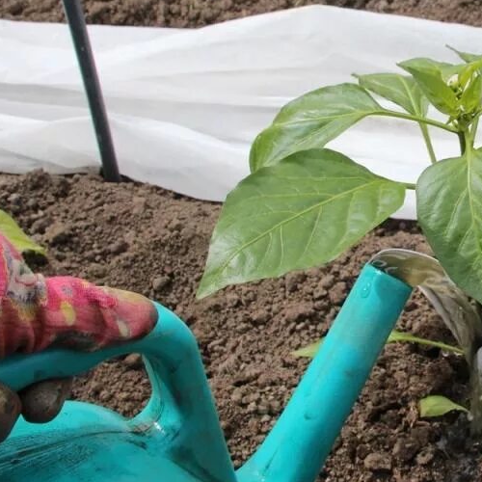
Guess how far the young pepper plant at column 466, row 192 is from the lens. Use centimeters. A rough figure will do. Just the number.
88
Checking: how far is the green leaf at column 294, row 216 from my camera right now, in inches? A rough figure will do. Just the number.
35
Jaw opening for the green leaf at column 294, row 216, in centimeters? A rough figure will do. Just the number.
6
